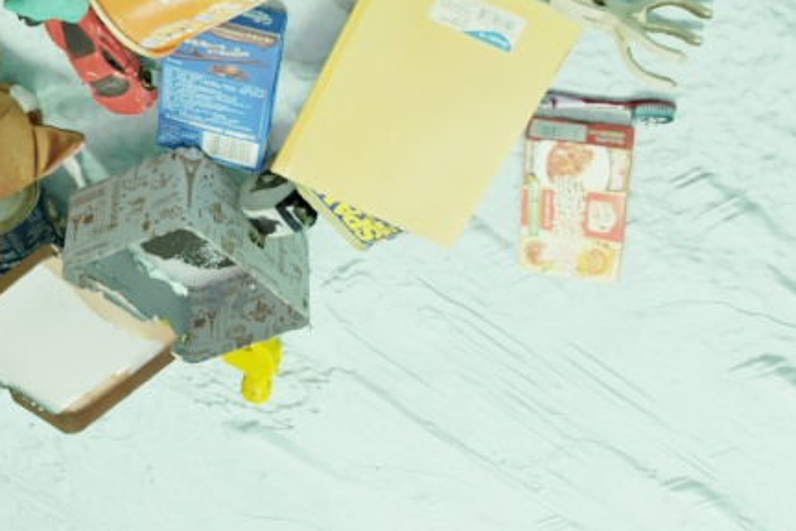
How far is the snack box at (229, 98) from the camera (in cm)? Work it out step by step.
Edge pixels: (252, 8), (252, 171)
Physical size across the view ~ 12.0 cm
Size in pixels = 171 - 8 = 163 px
Focal length ~ 1690 px
Distance from the camera = focal length * physical size / size in pixels = 1690 * 12.0 / 163 = 124.4 cm
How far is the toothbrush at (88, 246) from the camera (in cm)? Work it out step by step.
Edge pixels: (88, 185), (159, 358)
Physical size across the view ~ 15.6 cm
Size in pixels = sqrt((159 - 88)**2 + (358 - 185)**2) = 187 px
Distance from the camera = focal length * physical size / size in pixels = 1690 * 15.6 / 187 = 141.0 cm
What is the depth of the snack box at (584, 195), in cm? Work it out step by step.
Edge pixels: (579, 120), (579, 278)
Physical size across the view ~ 11.6 cm
Size in pixels = 278 - 120 = 158 px
Distance from the camera = focal length * physical size / size in pixels = 1690 * 11.6 / 158 = 124.1 cm
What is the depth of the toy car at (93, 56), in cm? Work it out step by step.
Edge pixels: (60, 19), (130, 116)
Physical size across the view ~ 8.8 cm
Size in pixels = sqrt((130 - 60)**2 + (116 - 19)**2) = 120 px
Distance from the camera = focal length * physical size / size in pixels = 1690 * 8.8 / 120 = 123.9 cm
